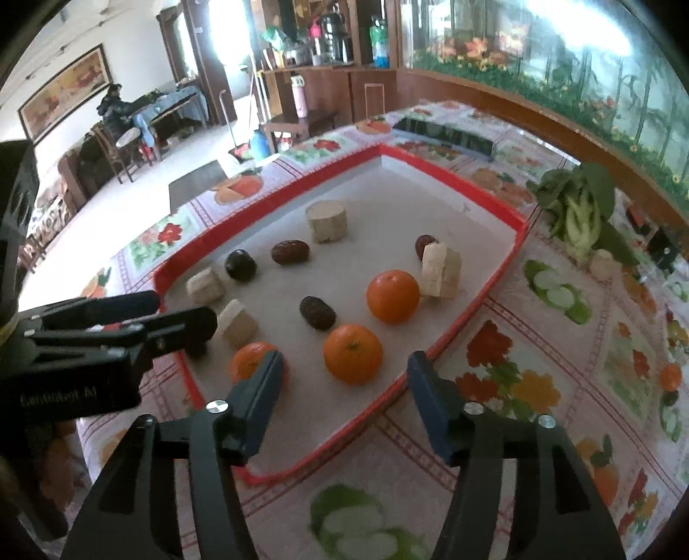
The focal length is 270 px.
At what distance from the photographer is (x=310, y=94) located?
1.26 metres

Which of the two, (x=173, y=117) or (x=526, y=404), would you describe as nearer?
(x=526, y=404)

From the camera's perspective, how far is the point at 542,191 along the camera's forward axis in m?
0.25

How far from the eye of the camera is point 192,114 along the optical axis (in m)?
2.71

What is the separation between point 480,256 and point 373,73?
4.350 ft

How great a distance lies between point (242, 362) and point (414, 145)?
0.36m

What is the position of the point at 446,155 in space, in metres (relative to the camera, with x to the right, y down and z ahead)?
(0.146, -0.186, 0.320)

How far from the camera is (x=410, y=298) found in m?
0.16

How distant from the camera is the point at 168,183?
1.97 metres

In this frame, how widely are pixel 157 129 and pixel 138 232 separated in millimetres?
2092

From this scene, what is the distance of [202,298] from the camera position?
18.9cm

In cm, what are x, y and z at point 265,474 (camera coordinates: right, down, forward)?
(-4.7, 11.4, 12.7)

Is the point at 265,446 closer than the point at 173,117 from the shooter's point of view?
Yes

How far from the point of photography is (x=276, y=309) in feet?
0.64

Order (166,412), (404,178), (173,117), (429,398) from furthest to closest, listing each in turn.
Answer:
(173,117) > (404,178) > (166,412) > (429,398)

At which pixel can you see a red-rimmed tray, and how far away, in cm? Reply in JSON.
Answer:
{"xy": [402, 230], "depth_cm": 23.3}

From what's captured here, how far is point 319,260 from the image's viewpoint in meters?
0.22

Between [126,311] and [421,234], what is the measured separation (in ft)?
0.81
